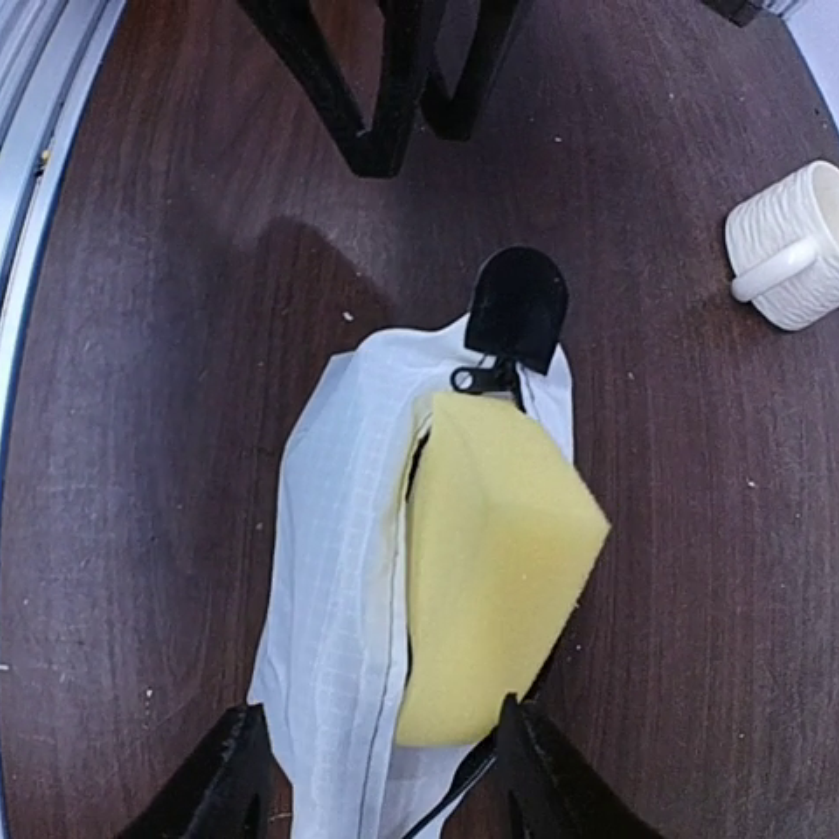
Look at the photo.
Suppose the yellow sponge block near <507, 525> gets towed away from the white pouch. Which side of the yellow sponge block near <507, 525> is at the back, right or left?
left
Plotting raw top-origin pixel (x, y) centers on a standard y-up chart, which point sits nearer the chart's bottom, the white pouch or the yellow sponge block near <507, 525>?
the yellow sponge block
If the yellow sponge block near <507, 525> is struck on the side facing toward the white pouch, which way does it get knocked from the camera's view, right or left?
right
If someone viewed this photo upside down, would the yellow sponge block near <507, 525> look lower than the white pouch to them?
yes
